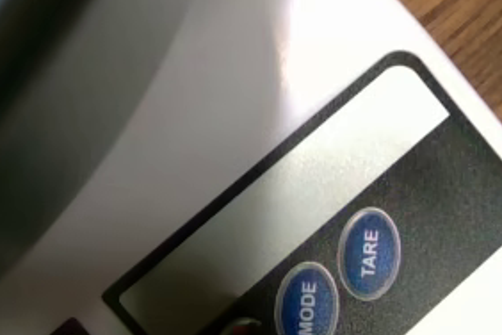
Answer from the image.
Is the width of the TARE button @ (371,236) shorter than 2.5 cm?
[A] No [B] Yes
B
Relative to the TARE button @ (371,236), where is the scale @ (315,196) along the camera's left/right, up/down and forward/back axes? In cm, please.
left: 1.0 cm / up: 0.7 cm / back: 0.0 cm
